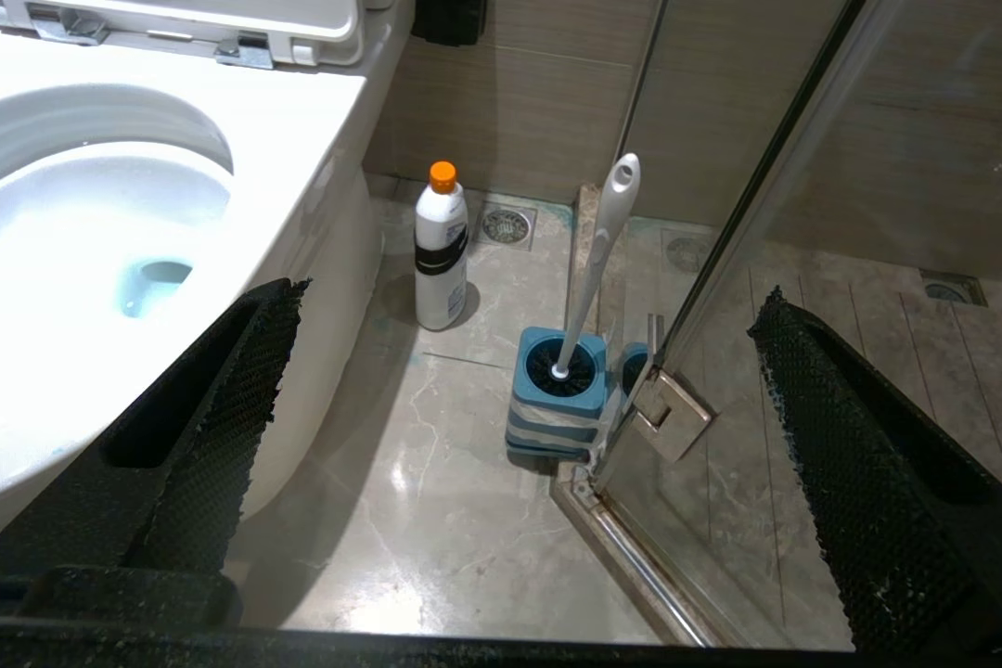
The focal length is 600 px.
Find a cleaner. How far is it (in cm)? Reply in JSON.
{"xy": [442, 211], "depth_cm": 72.1}
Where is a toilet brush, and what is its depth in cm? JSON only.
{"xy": [561, 383], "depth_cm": 66.2}
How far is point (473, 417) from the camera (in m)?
0.817
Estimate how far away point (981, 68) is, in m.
0.235
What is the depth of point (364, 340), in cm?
88.5
